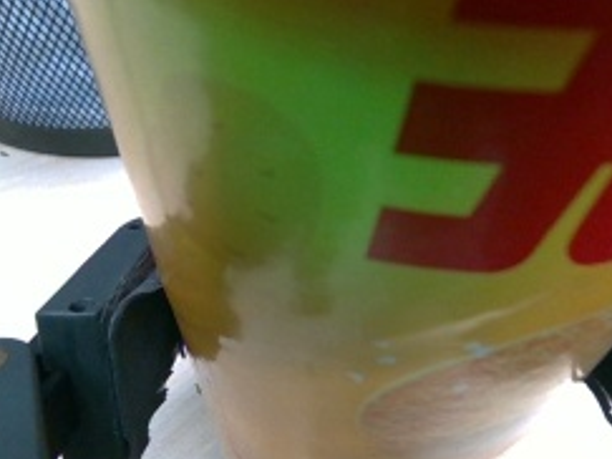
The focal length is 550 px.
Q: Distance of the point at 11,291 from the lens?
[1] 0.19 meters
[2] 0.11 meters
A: 1
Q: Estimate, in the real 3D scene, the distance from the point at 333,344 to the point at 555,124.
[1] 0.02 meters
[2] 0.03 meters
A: 2
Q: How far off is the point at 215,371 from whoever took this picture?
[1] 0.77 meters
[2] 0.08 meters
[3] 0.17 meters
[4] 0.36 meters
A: 2
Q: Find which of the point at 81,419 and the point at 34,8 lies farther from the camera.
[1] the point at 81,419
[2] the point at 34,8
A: 2
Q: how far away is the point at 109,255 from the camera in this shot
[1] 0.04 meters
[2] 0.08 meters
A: 2
